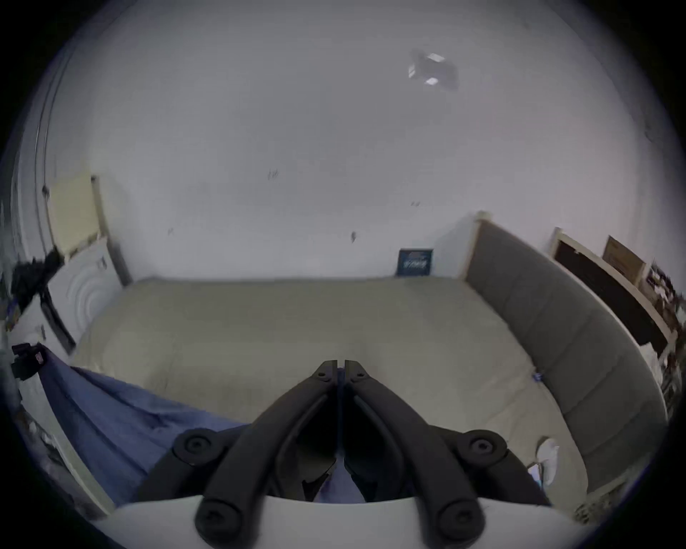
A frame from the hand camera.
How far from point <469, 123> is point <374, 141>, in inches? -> ~18.3 inches
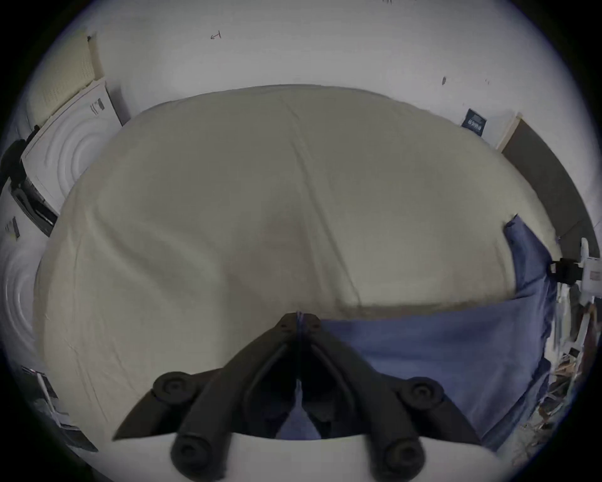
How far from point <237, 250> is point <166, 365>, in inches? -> ~5.4 inches
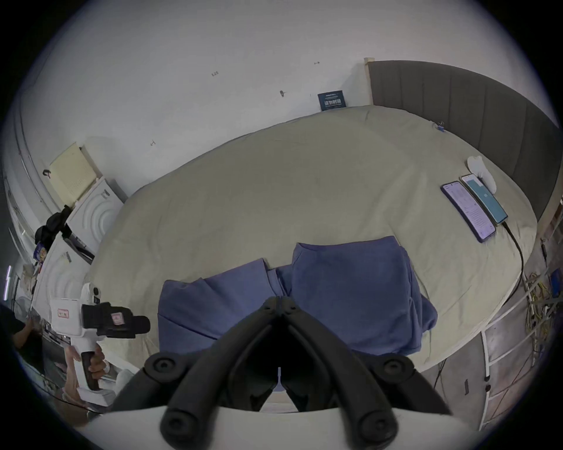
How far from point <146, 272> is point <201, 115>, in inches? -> ~38.6 inches
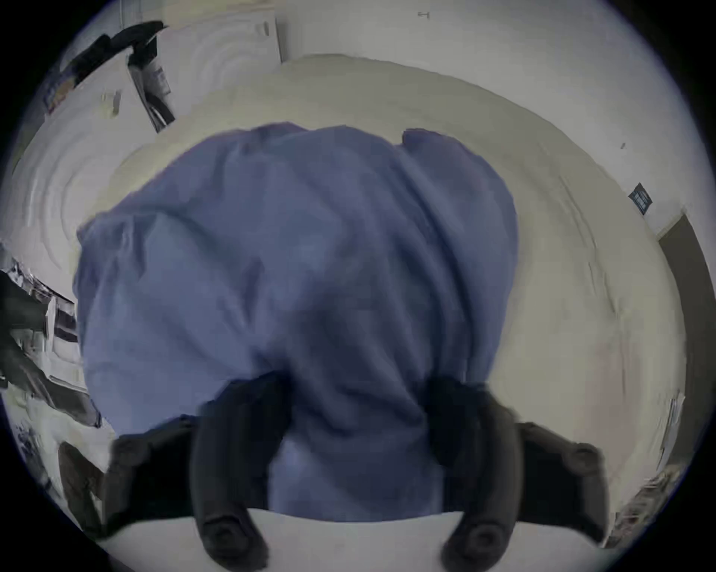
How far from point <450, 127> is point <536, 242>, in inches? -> ~6.8 inches
